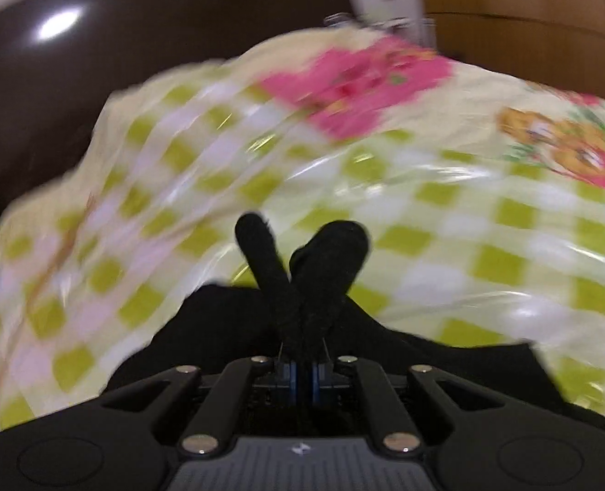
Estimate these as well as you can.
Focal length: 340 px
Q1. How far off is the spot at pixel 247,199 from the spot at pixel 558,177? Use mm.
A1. 475

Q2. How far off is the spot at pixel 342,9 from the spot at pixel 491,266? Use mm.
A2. 1229

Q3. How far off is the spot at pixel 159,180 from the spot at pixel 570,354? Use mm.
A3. 585

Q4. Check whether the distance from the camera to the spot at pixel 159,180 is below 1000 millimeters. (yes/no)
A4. yes

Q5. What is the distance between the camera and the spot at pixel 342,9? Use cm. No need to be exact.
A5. 110

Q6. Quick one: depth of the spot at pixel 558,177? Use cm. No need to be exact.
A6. 42

